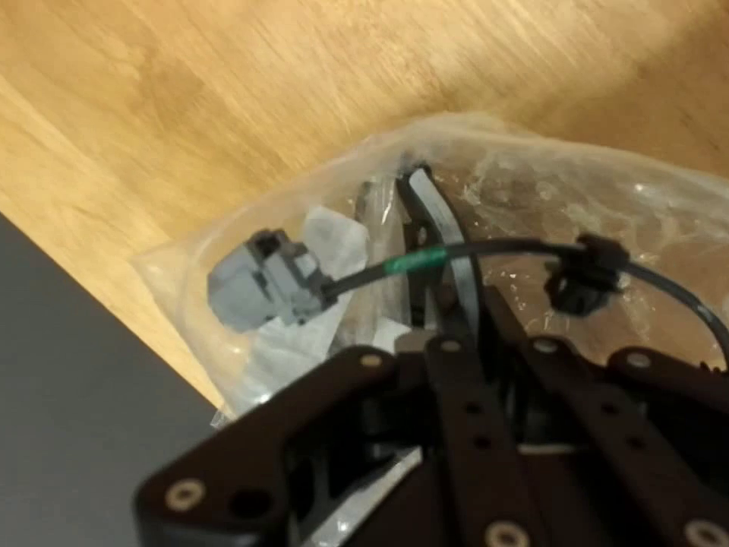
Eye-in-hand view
> In this picture, how far from the camera is the plastic bag at (537, 178)?
221 mm
> In this picture, how far from the camera is the point at (434, 273)?
173 mm
> In this picture, how far from the camera is the point at (85, 291)?
322 mm
> In this picture, how far from the camera is the point at (182, 371)?
325 mm
